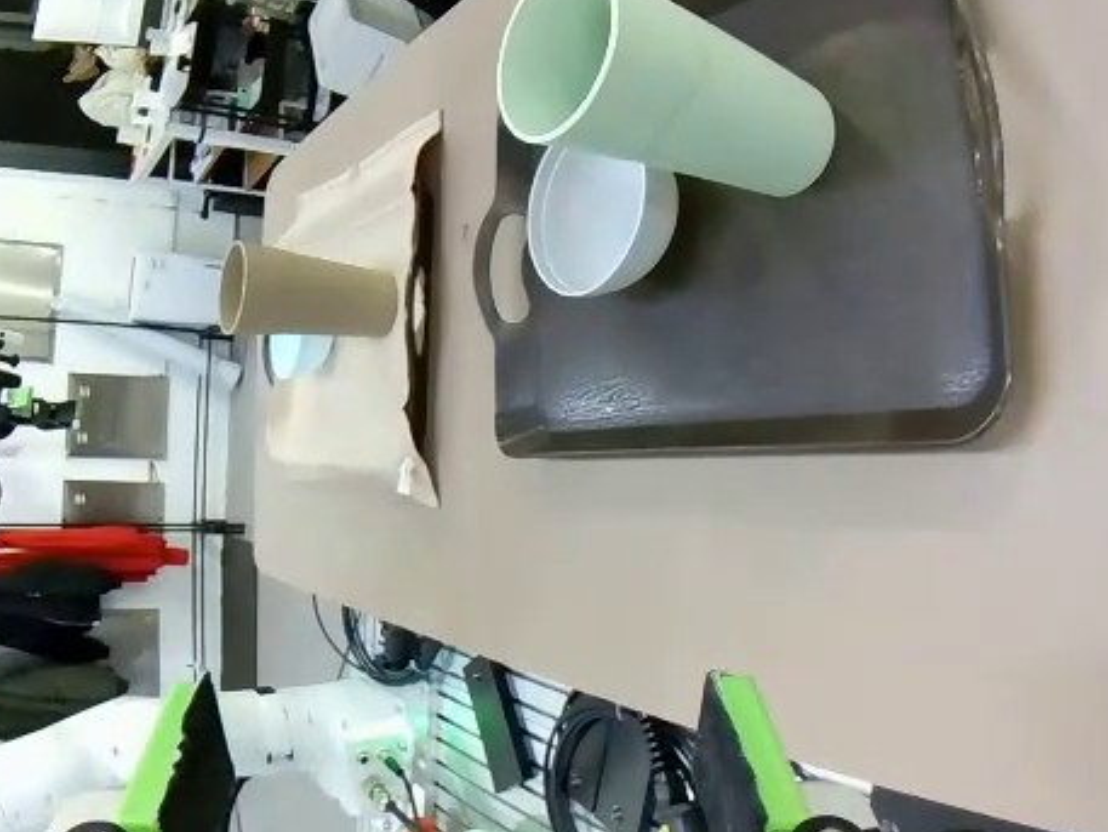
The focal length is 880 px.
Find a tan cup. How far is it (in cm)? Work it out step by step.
Pixel: (277, 292)
Edge pixels: (309, 258), (309, 333)
Size in the image = 333 - 258 = 75 px
Physical size ~ 7.0 cm
Depth = focal length * physical size / size in the image = 880 * 7.0 / 75 = 82.1 cm
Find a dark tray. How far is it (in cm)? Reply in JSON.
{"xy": [832, 316], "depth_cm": 40.7}
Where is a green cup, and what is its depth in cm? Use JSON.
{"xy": [612, 69], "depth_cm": 31.5}
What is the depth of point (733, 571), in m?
0.472
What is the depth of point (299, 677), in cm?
362.4
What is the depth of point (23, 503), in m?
4.019
